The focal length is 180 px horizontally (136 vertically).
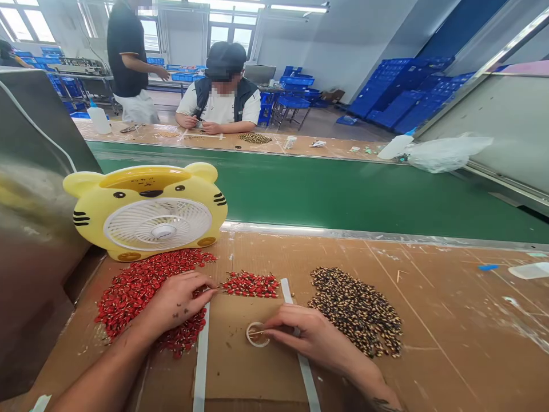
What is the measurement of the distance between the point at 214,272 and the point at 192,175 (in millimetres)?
294

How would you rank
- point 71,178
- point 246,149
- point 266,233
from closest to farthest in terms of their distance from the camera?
1. point 71,178
2. point 266,233
3. point 246,149

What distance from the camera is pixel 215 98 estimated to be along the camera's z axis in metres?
1.076

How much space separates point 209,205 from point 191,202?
0.121 ft

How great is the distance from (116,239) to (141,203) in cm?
11.8

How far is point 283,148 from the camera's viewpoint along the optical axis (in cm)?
107.9

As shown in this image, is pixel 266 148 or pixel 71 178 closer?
pixel 71 178

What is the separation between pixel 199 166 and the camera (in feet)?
0.782

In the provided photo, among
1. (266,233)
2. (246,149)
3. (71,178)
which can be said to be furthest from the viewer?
(246,149)

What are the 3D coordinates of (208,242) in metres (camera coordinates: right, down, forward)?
(-0.149, 0.114, 0.392)

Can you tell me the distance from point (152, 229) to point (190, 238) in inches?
3.61

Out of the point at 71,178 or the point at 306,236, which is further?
the point at 306,236

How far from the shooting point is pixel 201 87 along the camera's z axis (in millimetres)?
1004

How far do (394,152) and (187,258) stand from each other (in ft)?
4.439

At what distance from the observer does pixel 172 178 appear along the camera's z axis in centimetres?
21.6

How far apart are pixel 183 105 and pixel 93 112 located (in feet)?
1.899

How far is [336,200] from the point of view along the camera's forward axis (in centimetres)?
150.2

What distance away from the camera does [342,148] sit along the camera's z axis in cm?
128.7

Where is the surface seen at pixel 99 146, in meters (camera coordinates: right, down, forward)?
(-0.851, -0.399, 0.667)

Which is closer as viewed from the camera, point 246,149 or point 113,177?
point 113,177

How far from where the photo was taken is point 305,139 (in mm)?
1223

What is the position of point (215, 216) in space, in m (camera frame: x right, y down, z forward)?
(-0.112, 0.028, 0.329)

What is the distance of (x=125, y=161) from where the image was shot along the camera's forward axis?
61.6cm
